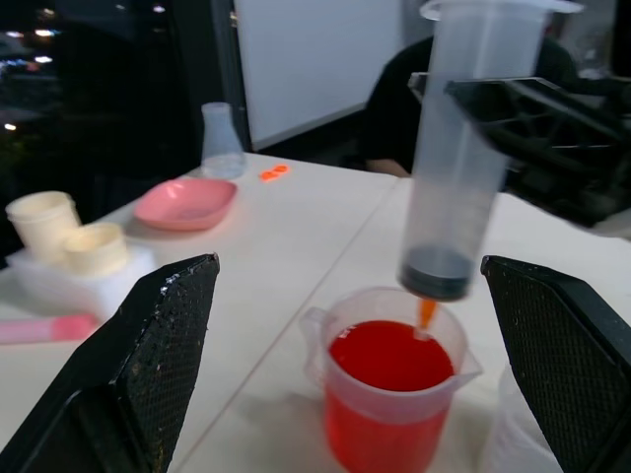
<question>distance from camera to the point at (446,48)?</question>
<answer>0.158 metres</answer>
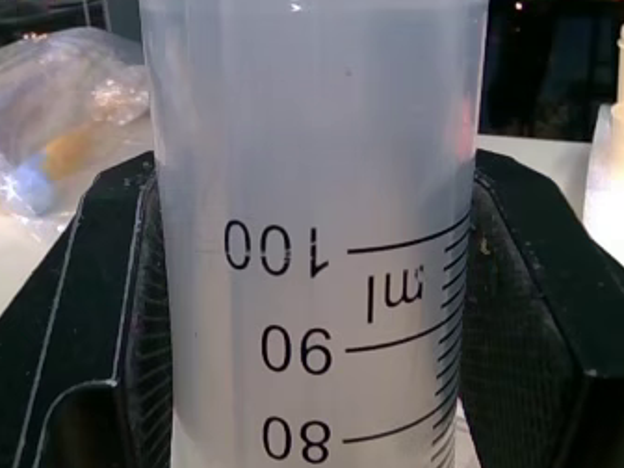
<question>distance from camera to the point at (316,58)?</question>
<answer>0.064 metres</answer>
